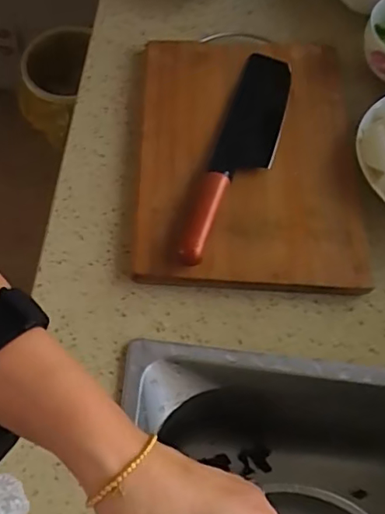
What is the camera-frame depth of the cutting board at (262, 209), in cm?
60.6
